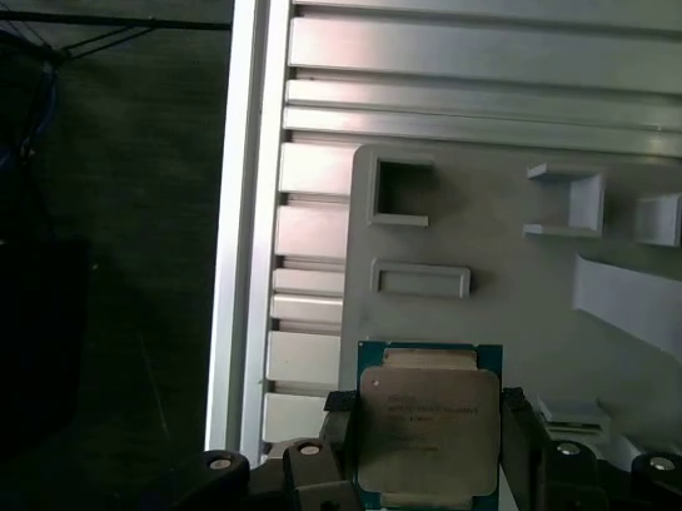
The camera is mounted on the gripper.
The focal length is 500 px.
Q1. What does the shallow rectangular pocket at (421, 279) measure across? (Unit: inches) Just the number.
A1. 0.8

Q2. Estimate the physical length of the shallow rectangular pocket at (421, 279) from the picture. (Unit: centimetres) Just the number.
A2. 5.8

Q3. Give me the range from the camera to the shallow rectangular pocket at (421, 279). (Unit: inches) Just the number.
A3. 11.7

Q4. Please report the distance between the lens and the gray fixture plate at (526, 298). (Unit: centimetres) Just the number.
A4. 30.5

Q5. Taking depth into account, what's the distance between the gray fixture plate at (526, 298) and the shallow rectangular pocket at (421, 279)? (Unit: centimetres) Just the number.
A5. 6.7

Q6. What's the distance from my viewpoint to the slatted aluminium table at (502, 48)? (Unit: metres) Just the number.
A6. 0.312

